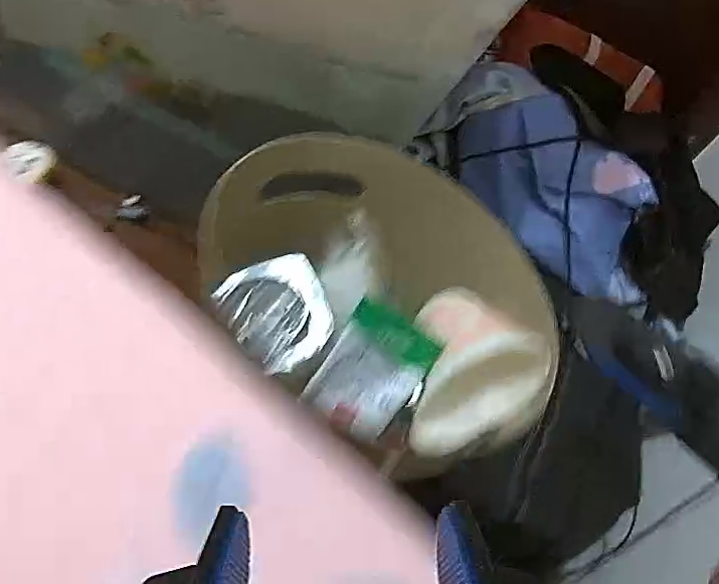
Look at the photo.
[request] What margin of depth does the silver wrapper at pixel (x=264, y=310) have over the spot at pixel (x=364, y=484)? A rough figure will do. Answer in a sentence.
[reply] My estimate is 4 inches.
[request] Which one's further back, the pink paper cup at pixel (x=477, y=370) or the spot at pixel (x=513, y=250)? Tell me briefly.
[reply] Farther: the spot at pixel (x=513, y=250)
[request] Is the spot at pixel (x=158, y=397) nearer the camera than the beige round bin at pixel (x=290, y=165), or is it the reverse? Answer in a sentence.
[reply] That's the spot at pixel (x=158, y=397).
